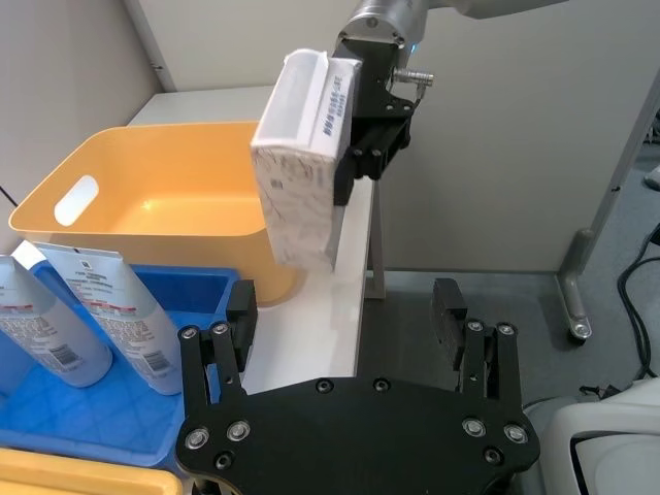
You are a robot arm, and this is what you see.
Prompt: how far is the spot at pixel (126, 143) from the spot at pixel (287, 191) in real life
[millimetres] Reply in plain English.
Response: They're about 409 mm apart.

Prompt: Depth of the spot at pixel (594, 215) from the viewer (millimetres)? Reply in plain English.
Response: It's roughly 1000 mm from the lens.

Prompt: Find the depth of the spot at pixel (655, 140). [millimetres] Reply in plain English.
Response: Around 1762 mm.

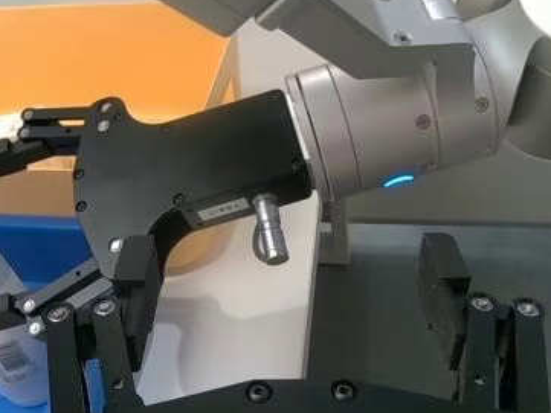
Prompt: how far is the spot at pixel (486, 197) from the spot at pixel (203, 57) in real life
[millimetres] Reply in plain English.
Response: They're about 798 mm apart.

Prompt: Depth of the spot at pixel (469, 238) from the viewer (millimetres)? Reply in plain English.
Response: It's roughly 1290 mm from the lens.

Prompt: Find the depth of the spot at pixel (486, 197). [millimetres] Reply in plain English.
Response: Around 1136 mm.

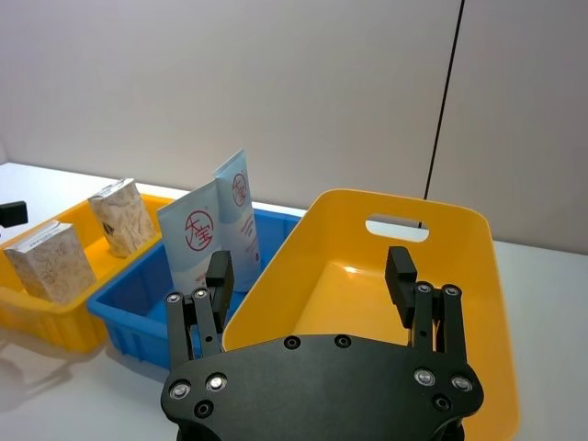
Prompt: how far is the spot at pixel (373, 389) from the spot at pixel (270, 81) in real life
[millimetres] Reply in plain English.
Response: They're about 572 mm apart.

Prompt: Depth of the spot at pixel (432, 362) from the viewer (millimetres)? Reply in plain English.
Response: It's roughly 110 mm from the lens.

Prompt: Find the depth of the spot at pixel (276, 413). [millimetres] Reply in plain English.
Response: Around 98 mm.

